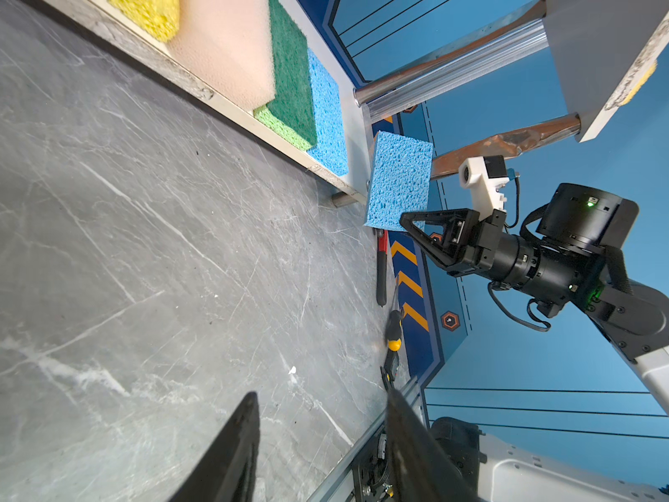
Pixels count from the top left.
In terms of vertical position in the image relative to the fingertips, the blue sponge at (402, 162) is further up.
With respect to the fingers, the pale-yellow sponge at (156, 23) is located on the left.
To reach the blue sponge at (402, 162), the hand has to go right.
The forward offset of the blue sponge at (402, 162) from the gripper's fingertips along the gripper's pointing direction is 33.1cm.
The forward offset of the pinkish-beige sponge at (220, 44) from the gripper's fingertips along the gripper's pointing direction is 14.1cm.
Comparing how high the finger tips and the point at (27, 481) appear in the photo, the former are higher.
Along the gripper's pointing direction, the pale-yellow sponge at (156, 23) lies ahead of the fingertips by 12.3cm.
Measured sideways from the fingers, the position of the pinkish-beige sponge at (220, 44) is 6.3cm to the left.
